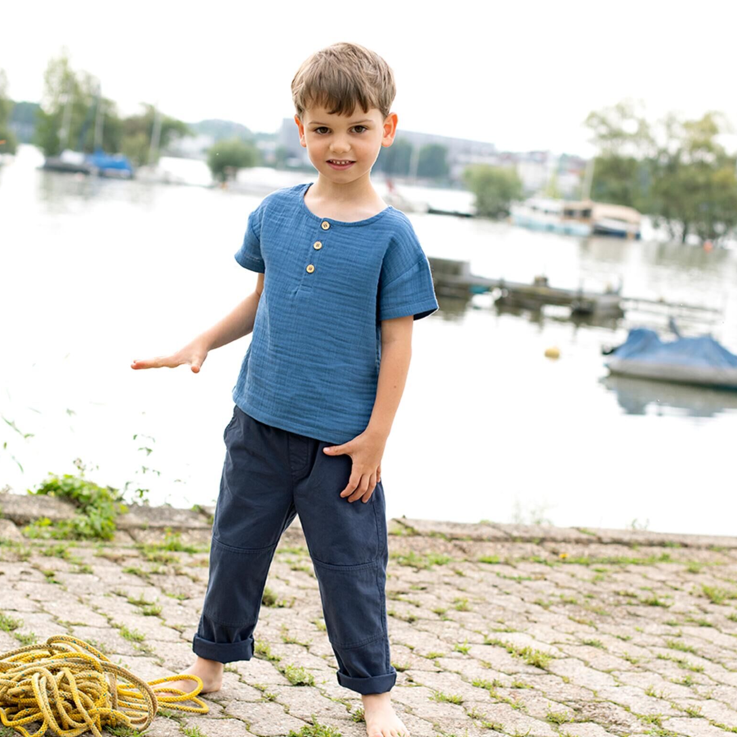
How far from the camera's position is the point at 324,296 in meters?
2.64

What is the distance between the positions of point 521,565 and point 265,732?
260 centimetres

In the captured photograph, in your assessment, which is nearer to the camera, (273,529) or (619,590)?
(273,529)

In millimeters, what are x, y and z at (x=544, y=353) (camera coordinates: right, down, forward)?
(4268, -353, 26210)

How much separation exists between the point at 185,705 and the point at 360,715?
1.59 ft

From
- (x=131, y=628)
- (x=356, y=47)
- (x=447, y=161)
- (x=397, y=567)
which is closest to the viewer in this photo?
(x=356, y=47)

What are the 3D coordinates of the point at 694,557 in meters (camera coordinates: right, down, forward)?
(1.78, 1.03, 5.89)

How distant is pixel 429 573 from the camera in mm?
4832

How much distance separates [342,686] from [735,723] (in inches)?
50.3

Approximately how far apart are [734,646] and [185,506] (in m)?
3.22

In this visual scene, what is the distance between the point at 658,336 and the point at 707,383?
191 centimetres

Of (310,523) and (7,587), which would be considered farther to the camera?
(7,587)

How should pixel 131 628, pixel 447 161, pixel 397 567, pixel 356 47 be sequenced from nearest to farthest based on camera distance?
1. pixel 356 47
2. pixel 131 628
3. pixel 397 567
4. pixel 447 161

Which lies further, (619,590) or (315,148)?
(619,590)

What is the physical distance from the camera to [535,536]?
577 centimetres

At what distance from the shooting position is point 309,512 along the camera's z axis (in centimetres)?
268

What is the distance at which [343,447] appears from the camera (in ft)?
8.62

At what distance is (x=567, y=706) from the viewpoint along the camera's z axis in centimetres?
335

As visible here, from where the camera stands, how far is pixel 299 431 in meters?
2.64

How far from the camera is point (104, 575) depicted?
13.6ft

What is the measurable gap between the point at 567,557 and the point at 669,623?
3.14 ft

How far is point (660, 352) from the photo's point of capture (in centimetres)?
2312

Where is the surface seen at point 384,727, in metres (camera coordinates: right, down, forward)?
(0.04, 0.93, 2.81)
